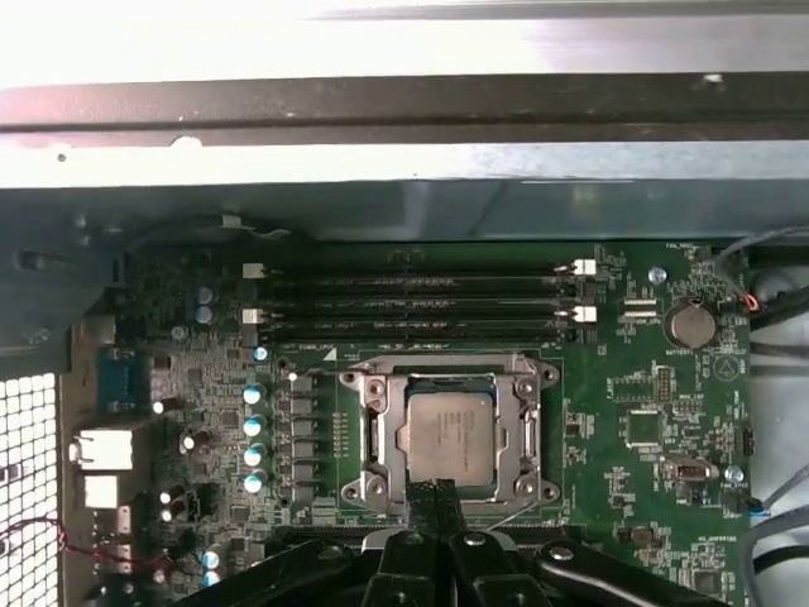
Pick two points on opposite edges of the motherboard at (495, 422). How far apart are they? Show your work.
True span ≈ 29.5 cm
Edges: (109, 421), (748, 424)
Apparent span = √((748 − 109)² + (424 − 421)²) = 639 px
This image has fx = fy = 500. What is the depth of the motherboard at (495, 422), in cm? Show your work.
Depth = focal length × true span / apparent span = 500 × 29.5 / 639 = 23.1 cm
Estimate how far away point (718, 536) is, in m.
0.235
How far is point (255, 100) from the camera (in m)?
0.088
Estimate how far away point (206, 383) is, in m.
0.240
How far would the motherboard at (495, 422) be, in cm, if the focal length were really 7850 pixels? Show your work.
Depth = focal length × true span / apparent span = 7850 × 29.5 / 639 = 362.4 cm
